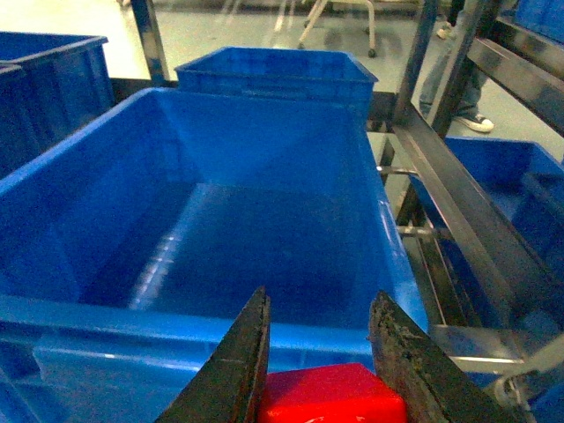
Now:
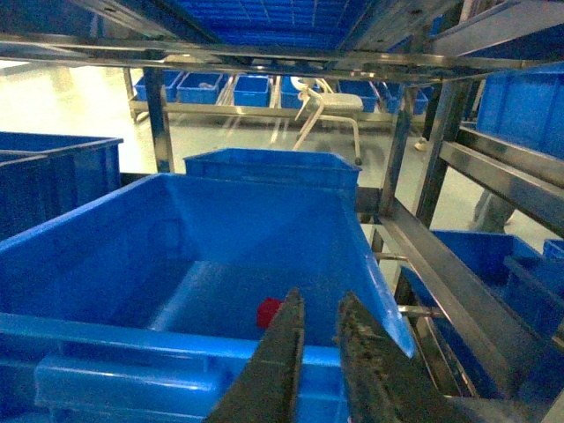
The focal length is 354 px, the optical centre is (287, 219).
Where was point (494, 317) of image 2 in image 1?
[505, 246]
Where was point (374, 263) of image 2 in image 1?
[387, 209]
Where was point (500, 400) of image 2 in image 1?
[499, 328]
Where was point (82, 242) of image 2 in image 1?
[72, 182]
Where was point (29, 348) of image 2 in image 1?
[24, 326]
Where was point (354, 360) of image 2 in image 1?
on the gripper
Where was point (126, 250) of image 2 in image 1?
[123, 180]
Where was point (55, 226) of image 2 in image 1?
[37, 169]
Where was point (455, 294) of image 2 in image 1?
[466, 217]
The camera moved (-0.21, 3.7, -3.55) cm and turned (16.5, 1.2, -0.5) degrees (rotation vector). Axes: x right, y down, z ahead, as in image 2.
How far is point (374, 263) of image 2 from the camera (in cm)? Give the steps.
Match in image 1: (387, 209)
Lens distortion: small
Without the rotation = (387, 209) rotated by (-16.5, -1.2, 0.5) degrees = (382, 314)
Disparity in y = 314 − 263 = 51 px
Pixels from centre = 314 − 219 = 95 px
Depth = (focal length × move down − pixels from centre × move ahead) ÷ disparity = (354 × 3.7 − 95 × (-3.55)) ÷ 51 = (1309.8 − (-337.25)) ÷ 51 = 1647.05 ÷ 51 = 32.3 cm
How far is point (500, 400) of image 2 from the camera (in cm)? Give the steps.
Match in image 1: (499, 328)
Lens distortion: small
Without the rotation = (499, 328) rotated by (-16.5, -1.2, 0.5) degrees = (518, 454)
Disparity in y = 454 − 400 = 54 px
Pixels from centre = 454 − 219 = 235 px
Depth = (focal length × move down − pixels from centre × move ahead) ÷ disparity = (354 × 3.7 − 235 × (-3.55)) ÷ 54 = (1309.8 − (-834.25)) ÷ 54 = 2144.05 ÷ 54 = 39.7 cm
